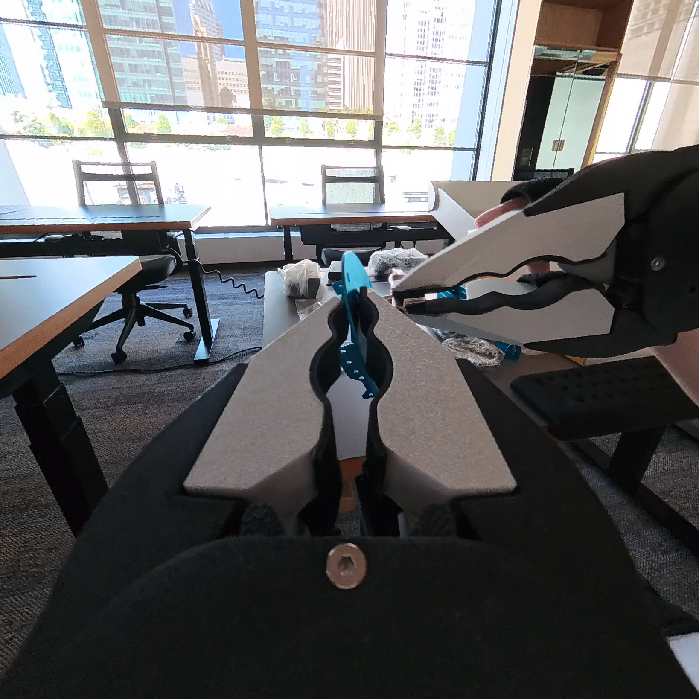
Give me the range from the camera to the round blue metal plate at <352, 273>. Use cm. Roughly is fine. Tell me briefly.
About 14 cm from the camera.

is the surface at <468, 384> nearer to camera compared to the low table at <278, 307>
yes

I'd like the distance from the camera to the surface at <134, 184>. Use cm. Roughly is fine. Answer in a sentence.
The camera is 321 cm from the surface at <134, 184>.

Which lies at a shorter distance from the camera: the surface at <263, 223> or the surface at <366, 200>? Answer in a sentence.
The surface at <366, 200> is closer to the camera.

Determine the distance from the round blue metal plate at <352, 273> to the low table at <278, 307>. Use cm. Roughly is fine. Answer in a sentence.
It comes to 62 cm.

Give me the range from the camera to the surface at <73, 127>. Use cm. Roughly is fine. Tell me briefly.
Roughly 296 cm.

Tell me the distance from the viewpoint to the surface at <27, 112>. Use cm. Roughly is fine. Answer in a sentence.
That's 285 cm.

